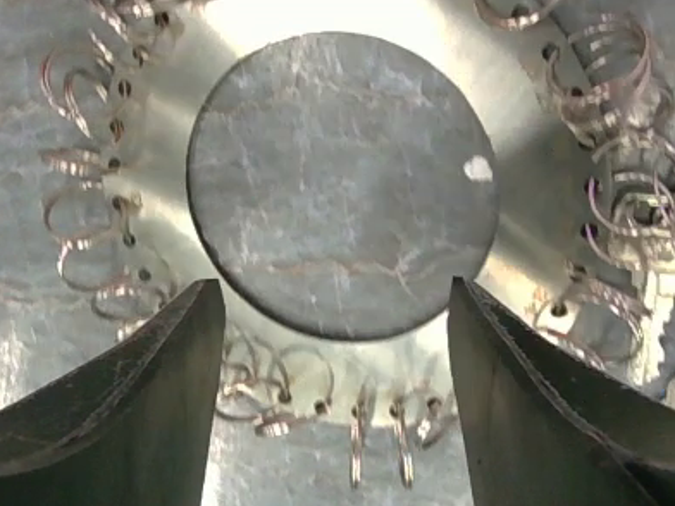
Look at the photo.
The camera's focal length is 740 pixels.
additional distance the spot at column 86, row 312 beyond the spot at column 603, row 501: 7 inches
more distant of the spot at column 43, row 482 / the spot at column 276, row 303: The spot at column 276, row 303
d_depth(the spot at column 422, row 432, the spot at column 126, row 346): 4 inches
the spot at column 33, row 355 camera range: 10 inches
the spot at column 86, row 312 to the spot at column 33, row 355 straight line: 1 inch
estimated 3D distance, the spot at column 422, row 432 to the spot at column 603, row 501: 6 inches
